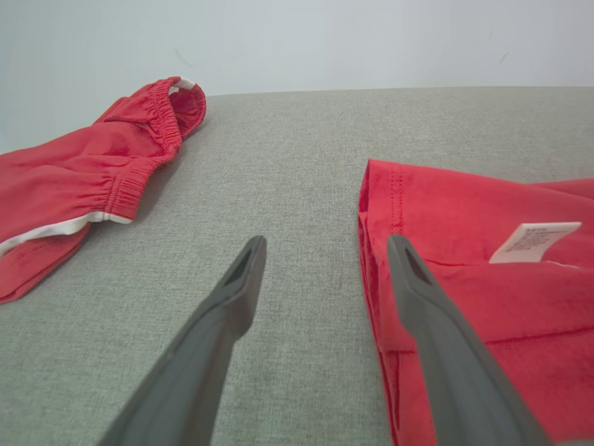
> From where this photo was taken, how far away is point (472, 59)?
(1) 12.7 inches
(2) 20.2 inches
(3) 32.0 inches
(2) 20.2 inches
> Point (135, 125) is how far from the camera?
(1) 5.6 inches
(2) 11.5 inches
(2) 11.5 inches
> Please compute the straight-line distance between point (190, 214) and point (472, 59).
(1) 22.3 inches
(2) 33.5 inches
(1) 22.3 inches
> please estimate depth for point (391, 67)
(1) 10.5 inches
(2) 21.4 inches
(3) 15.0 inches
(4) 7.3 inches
(2) 21.4 inches
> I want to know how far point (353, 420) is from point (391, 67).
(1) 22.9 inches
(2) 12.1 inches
(1) 22.9 inches
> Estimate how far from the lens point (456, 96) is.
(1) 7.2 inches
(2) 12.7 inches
(2) 12.7 inches
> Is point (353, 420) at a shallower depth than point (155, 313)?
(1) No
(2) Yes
(2) Yes
